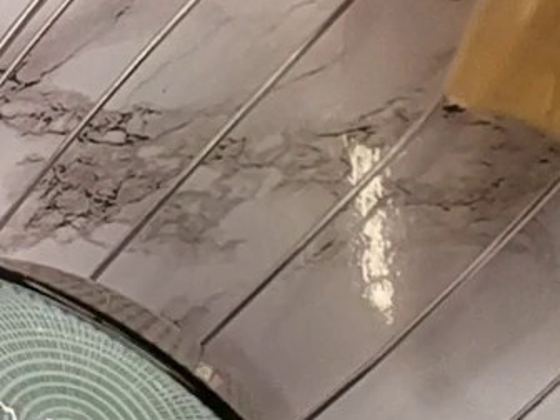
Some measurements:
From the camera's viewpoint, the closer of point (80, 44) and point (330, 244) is point (330, 244).
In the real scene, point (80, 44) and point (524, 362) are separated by 15.9 cm, point to point.
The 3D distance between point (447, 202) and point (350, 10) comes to 5.8 cm.
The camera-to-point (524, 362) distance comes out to 13.3 cm.
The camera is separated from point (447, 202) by 14.1 cm.
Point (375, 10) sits 14.8 cm from the camera.
